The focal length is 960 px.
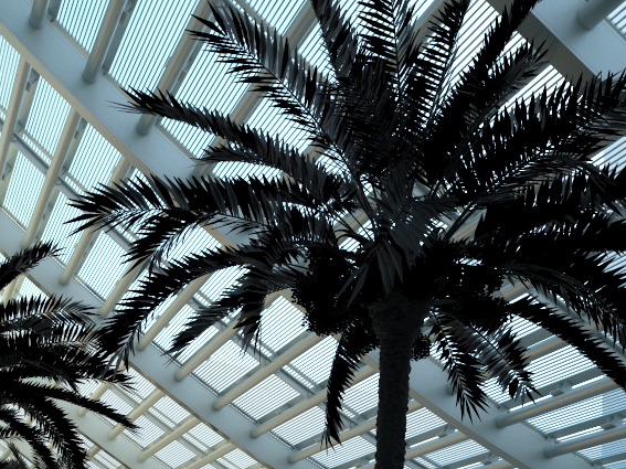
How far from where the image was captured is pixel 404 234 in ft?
19.6

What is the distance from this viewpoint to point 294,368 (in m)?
16.9

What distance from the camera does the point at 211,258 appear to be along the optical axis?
26.4 feet

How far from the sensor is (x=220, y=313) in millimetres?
9024

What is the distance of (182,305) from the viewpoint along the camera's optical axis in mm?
16575

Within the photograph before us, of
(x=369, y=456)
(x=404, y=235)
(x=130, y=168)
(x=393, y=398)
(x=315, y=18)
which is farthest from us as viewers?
(x=369, y=456)

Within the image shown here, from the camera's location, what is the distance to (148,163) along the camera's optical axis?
13614mm

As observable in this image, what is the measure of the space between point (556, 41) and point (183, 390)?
39.8 feet

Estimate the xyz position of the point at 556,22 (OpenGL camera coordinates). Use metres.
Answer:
(2.04, 1.71, -8.77)

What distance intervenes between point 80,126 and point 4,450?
19916 mm

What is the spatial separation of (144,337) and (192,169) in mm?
5564

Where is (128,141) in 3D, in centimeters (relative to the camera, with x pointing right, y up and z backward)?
(-250, 122, -1362)

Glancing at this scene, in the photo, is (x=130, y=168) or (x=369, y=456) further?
(x=369, y=456)

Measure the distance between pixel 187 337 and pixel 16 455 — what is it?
17.0 metres

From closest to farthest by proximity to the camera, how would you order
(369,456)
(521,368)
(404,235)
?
(404,235)
(521,368)
(369,456)

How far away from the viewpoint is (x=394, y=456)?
23.6ft

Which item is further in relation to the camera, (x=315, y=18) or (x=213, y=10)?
(x=315, y=18)

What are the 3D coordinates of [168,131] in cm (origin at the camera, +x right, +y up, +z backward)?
(-201, 138, -1401)

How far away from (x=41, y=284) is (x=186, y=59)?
26.2 ft

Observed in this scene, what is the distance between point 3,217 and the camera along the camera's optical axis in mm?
18825

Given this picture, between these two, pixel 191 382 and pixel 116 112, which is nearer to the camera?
pixel 116 112

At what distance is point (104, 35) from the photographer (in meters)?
12.8

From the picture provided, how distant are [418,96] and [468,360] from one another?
298 centimetres
